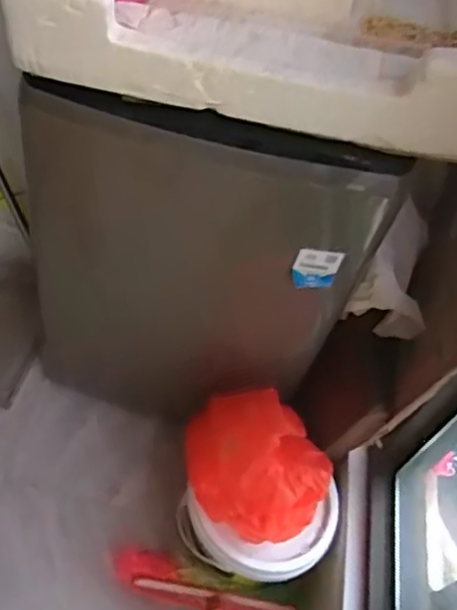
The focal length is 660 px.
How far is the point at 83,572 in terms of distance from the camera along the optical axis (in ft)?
4.085

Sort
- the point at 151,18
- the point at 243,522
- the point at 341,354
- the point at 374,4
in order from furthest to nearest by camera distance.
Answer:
the point at 341,354
the point at 243,522
the point at 374,4
the point at 151,18

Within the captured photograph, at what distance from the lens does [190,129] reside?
2.700 feet

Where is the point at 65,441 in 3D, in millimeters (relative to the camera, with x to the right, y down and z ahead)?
(-367, 303, 1475)

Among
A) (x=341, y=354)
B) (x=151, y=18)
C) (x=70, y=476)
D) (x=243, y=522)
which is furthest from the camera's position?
(x=70, y=476)

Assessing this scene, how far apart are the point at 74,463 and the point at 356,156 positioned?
95.9 centimetres

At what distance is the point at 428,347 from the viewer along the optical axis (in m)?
1.079

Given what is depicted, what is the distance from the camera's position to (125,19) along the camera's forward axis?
0.743 meters

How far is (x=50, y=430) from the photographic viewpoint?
148.2 cm

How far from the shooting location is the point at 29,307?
60.61 inches

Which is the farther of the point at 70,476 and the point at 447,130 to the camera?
the point at 70,476

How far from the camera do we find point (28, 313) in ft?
5.045

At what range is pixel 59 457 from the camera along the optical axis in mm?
1461

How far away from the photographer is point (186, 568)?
1260mm

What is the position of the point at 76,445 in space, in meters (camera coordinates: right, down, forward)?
(-0.339, 0.309, 1.468)

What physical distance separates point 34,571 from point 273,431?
534 millimetres

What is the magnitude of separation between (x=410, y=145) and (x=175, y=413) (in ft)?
2.829

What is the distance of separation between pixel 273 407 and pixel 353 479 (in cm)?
21.6

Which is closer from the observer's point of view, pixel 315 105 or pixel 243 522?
pixel 315 105

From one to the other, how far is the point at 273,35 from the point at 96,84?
22.4 cm

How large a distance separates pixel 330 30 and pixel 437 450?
2.265 ft

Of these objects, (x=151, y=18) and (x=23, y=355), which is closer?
(x=151, y=18)

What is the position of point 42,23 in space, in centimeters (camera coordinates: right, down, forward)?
(-21.0, -31.9, 69.9)
